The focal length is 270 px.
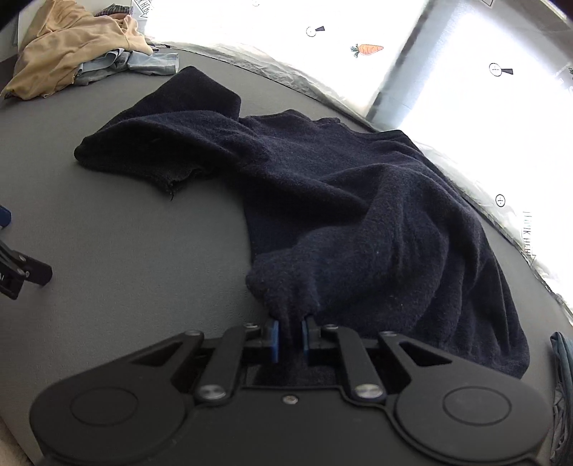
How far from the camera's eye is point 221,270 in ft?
0.736

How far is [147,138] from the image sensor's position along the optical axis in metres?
0.244

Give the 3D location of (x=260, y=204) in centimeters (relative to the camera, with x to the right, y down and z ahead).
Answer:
(-3.1, -4.2, 25.3)

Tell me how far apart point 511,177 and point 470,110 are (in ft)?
0.590

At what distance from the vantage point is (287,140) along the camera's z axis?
34.4cm

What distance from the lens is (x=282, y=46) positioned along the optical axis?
0.522 m

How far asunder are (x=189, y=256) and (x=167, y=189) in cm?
8.4

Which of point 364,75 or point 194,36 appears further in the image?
point 194,36

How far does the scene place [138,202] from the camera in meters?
0.236

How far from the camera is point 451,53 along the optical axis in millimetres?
340

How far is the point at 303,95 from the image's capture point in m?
0.543

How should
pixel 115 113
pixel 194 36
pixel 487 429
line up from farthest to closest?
pixel 194 36, pixel 115 113, pixel 487 429

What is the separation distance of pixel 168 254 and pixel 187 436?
0.198 metres

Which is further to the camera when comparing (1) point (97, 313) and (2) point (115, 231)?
(2) point (115, 231)

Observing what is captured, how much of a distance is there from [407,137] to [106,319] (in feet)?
1.764

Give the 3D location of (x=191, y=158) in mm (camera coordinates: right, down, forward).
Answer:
(-109, -97, 261)

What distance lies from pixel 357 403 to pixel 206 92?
36.6 cm

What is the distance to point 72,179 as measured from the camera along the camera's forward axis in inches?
8.71

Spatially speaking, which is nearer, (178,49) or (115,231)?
(115,231)

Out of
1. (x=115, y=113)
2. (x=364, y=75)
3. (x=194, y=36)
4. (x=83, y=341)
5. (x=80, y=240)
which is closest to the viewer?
(x=83, y=341)

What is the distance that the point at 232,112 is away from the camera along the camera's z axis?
1.062 ft

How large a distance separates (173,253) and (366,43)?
0.548 metres

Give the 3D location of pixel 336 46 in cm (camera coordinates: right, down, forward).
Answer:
(9.8, -44.9, 46.0)
